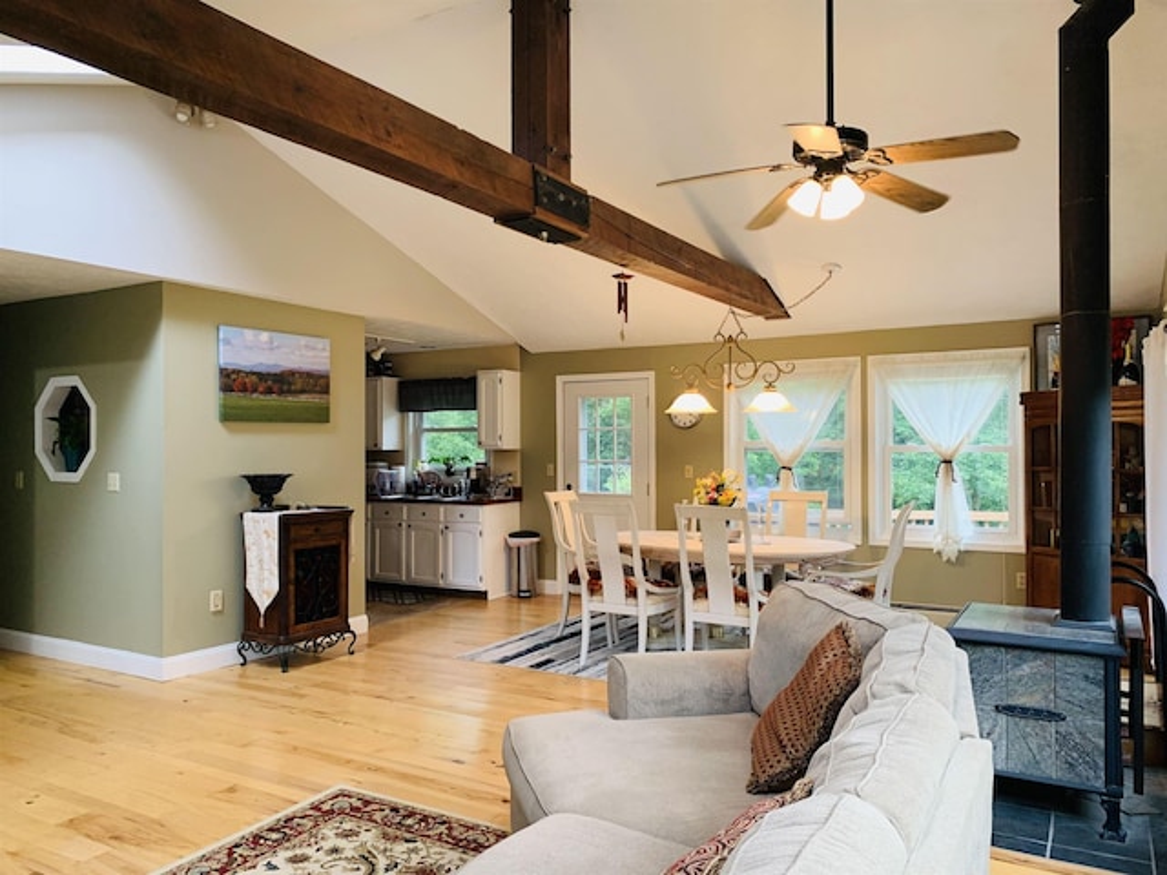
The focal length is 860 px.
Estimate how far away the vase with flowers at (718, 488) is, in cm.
532.6
